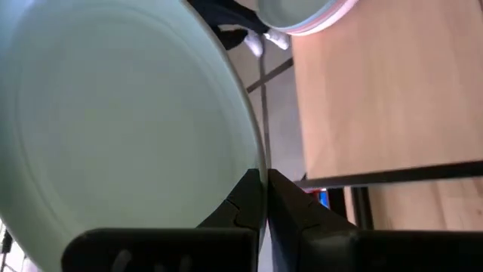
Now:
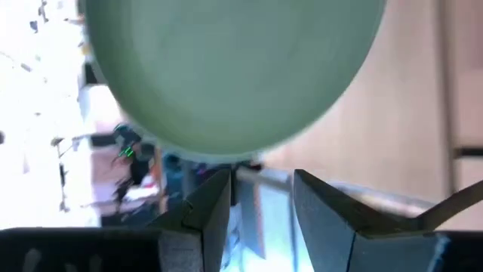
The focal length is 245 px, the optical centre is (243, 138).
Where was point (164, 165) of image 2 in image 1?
hidden
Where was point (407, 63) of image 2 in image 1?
[467, 61]
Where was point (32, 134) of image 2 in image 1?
out of view
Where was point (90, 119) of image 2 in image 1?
hidden
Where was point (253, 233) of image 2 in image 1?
out of view
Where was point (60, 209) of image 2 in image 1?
out of view
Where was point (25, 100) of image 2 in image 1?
out of view
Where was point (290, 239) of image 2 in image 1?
out of view
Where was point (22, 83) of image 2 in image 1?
out of view
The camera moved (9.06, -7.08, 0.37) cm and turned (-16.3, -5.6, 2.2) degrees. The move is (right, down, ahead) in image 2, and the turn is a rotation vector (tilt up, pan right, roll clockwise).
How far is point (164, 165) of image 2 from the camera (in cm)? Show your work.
Match in image 1: hidden, so can't triangulate
Estimated depth ≈ 315.4 cm
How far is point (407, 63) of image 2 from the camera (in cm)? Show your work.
Match in image 1: (467, 61)
Lens distortion: small
Corrected for the turn = (467, 61) rotated by (16.3, 5.6, -2.2) degrees = (554, -53)
Parallax in x = 554 - 407 = 147 px
Pixels from centre = 554 - 243 = 311 px
Depth = (focal length × move right - pixels from centre × move ahead) / parallax = (245 × 9.06 - 311 × 0.37) / 147 = (2219.7 - 115.07) / 147 = 2104.63 / 147 = 14.3 cm
